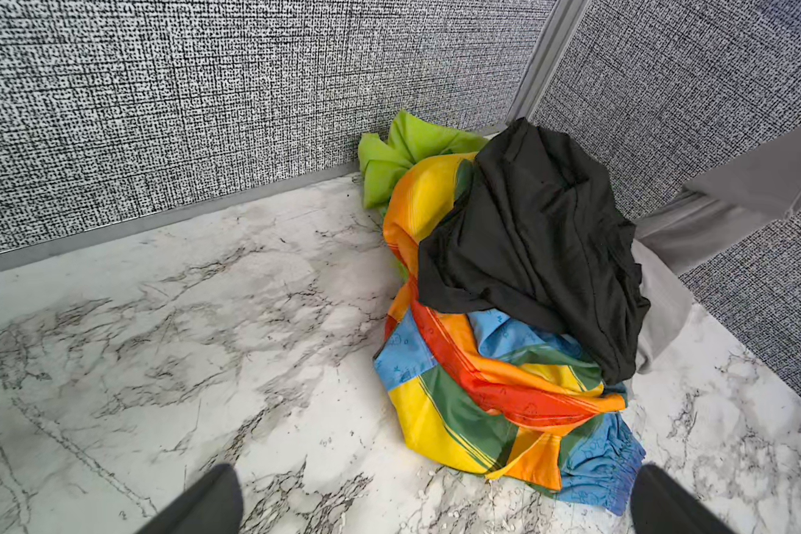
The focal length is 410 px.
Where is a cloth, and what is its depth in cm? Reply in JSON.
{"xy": [526, 252], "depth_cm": 37.8}
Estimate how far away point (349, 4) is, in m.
0.466
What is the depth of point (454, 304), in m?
0.366
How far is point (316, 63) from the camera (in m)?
0.487
